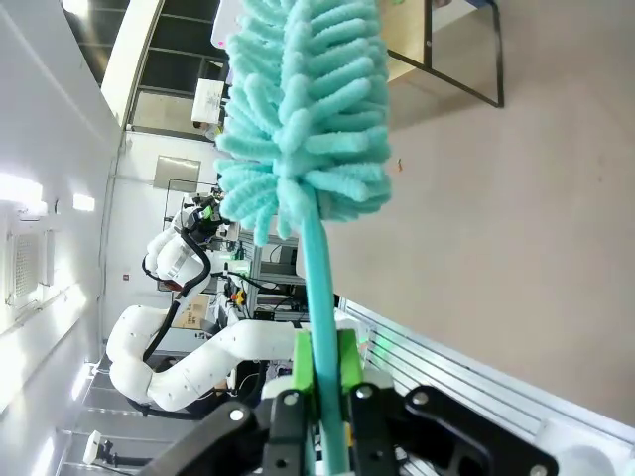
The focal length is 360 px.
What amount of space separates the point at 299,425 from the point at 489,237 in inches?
18.61

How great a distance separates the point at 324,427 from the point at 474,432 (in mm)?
56

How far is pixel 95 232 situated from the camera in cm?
467.6

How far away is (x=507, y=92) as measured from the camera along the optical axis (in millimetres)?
454

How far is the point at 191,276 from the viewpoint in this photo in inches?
41.04

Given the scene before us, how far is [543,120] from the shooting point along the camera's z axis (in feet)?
1.30

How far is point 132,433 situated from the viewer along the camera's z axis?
3174mm

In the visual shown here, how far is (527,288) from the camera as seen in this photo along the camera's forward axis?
415 mm

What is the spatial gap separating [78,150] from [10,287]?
198.1 cm

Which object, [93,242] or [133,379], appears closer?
[133,379]

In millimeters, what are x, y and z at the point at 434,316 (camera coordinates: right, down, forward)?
(197, 122, 580)

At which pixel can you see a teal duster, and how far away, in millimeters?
(299,119), 123 millimeters

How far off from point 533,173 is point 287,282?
85.60 inches

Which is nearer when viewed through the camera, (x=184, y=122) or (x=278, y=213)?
(x=278, y=213)

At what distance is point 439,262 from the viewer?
1.912ft

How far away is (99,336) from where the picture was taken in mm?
5177

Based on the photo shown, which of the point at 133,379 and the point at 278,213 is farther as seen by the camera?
the point at 133,379

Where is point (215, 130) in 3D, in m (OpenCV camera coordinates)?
(-1.651, -1.846, 5.414)
